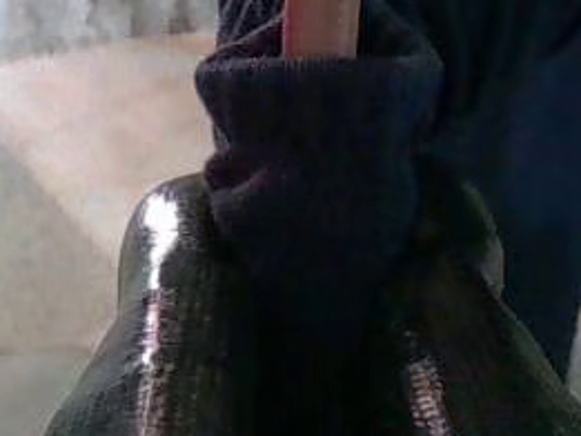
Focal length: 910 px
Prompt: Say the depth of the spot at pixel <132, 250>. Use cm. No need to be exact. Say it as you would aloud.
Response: Eight centimetres.

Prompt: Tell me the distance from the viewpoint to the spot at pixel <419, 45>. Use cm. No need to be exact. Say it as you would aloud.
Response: Seven centimetres.

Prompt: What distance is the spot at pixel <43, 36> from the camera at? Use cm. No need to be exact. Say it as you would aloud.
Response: One hundred eleven centimetres.

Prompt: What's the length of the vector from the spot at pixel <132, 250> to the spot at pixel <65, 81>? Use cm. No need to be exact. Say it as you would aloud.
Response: One hundred four centimetres.

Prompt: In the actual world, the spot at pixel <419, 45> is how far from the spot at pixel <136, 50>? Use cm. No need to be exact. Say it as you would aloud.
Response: One hundred five centimetres.

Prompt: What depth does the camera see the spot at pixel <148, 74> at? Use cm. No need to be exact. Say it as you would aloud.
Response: One hundred six centimetres.

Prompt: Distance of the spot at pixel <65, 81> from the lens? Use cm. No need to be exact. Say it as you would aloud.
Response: One hundred seven centimetres.

